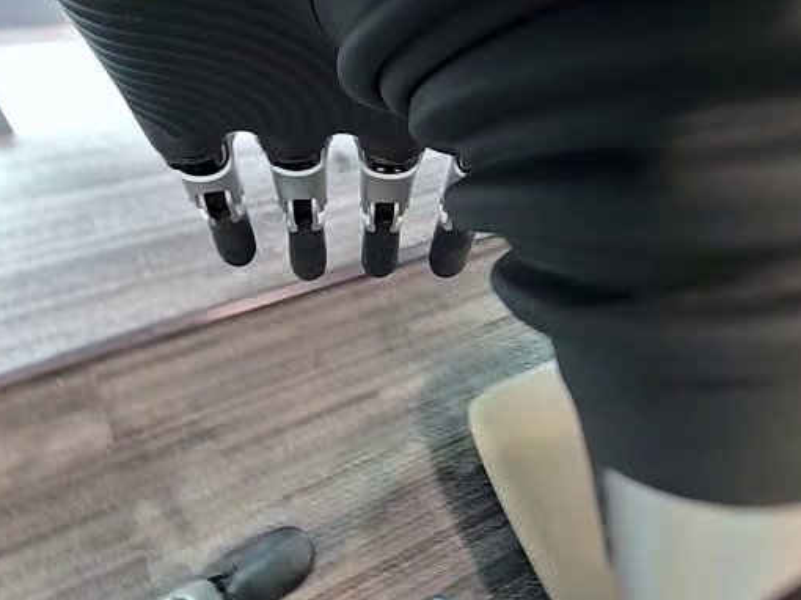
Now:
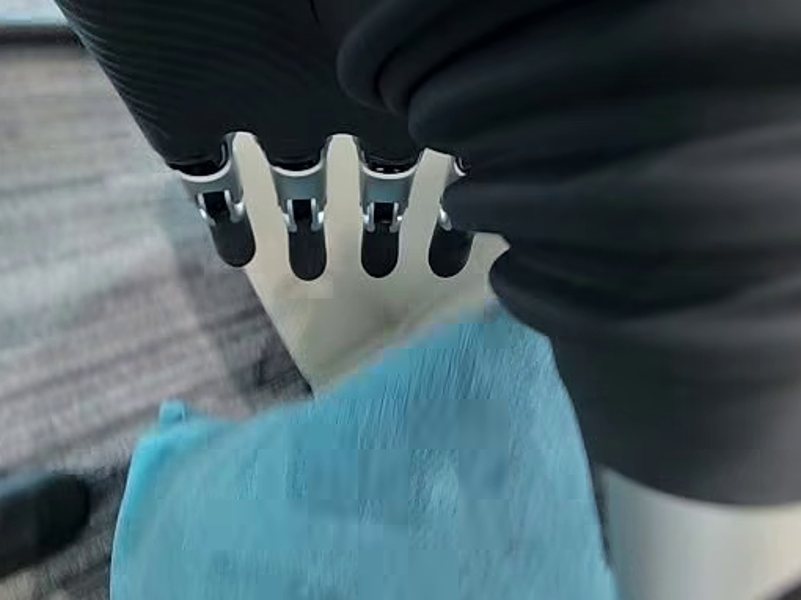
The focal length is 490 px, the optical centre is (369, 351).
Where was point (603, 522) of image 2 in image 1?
on the gripper
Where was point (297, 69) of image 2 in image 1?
on the gripper
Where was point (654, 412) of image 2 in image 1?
on the gripper
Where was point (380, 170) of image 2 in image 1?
on the gripper
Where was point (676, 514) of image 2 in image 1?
on the gripper
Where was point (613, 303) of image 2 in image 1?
on the gripper
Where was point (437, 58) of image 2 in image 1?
on the gripper
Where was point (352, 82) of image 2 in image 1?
on the gripper
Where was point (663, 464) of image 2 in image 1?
on the gripper
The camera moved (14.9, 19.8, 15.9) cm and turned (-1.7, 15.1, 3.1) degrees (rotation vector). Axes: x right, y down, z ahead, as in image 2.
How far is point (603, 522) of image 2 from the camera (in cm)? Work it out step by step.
In image 1: it moves with the camera, so can't triangulate
Depth by eye: about 8.2 cm
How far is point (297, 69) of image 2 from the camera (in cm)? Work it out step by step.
In image 1: it moves with the camera, so can't triangulate
Depth by eye: about 8.2 cm
